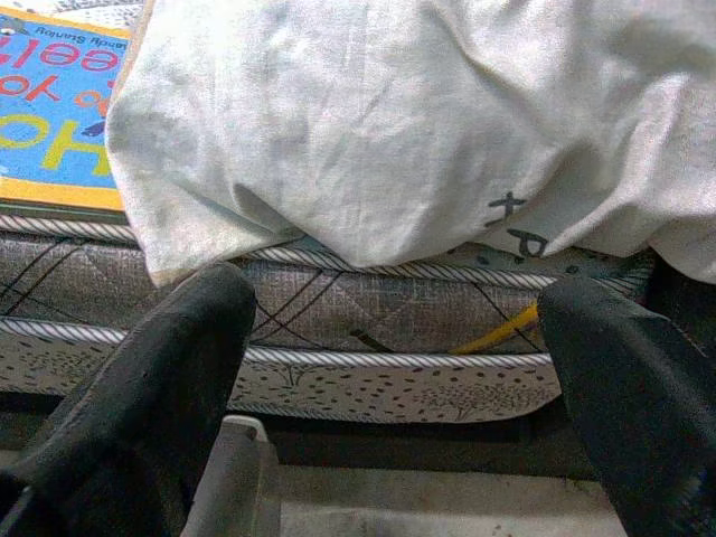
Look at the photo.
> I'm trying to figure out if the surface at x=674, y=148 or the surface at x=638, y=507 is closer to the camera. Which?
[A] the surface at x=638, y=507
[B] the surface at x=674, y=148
A
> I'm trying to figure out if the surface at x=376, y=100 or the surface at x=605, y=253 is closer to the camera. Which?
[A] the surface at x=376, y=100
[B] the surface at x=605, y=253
A
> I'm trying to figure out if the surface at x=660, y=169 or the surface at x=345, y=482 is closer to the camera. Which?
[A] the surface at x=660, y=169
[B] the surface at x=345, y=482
A
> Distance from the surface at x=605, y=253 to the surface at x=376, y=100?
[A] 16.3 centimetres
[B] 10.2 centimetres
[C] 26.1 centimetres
A
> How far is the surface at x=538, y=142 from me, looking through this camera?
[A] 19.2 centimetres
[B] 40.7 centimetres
A
